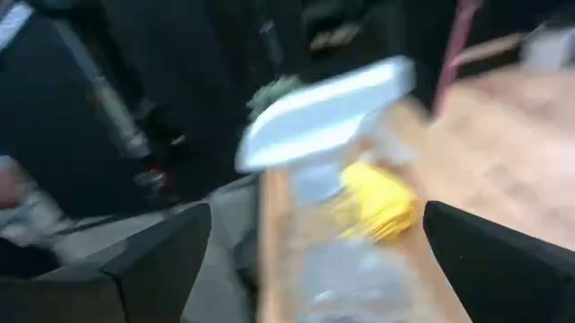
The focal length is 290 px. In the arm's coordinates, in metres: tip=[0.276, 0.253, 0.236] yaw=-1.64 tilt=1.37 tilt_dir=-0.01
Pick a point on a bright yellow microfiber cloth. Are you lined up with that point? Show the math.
Bright yellow microfiber cloth: pixel (388, 200)
Spot straight below the gripper: below the picture
Error right in the picture ≈ 0.066 m
Error up in the picture ≈ 0.232 m
Picture right, in the arm's axes = (cos(yaw), sin(yaw)) = (cos(-1.64), sin(-1.64)) = (-0.069, -0.998)
Picture up, in the arm's axes = (-sin(yaw), cos(yaw)) = (0.998, -0.069)
Move = error right × picture right + error up × picture up = 0.066 × (-0.069, -0.998) + 0.232 × (0.998, -0.069) = (0.227, -0.082) m
New position = tip + move = (0.276, 0.253) + (0.227, -0.082) = (0.503, 0.171) m
Distance to move = √(0.227² + (-0.082)²) = 0.241 m
Lined up (within 0.02 m)? 0.241 ≥ 0.02, so no
